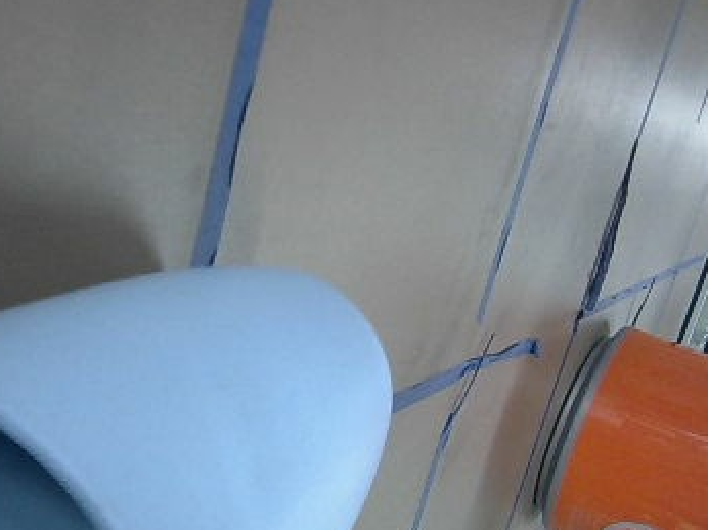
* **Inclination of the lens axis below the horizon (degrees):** 24
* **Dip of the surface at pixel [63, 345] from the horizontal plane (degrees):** 78
